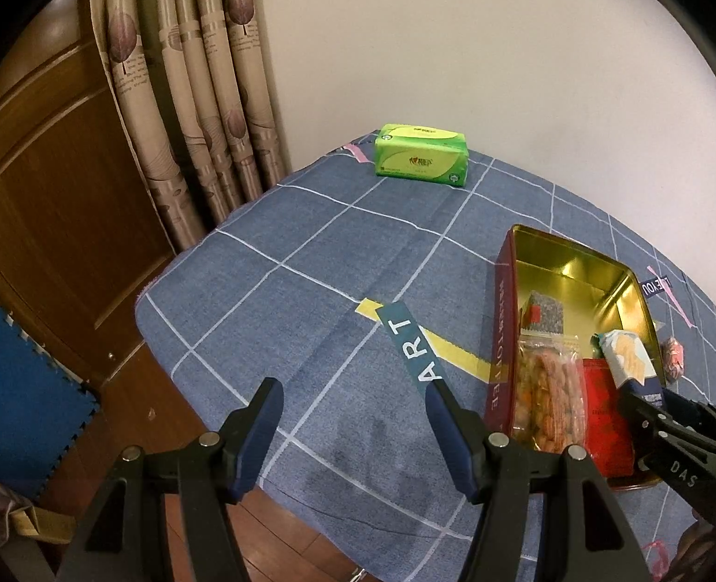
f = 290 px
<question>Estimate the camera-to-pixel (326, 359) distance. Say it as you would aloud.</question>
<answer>Nine inches</answer>
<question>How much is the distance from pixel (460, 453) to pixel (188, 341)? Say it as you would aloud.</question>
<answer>Ten inches</answer>
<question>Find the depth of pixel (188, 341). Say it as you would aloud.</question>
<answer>Nine inches</answer>
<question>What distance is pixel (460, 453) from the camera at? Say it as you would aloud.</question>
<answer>Three inches</answer>
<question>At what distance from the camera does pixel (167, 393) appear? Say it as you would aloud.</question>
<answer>Twenty-eight inches</answer>
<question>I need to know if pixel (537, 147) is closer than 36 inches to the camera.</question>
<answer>Yes</answer>
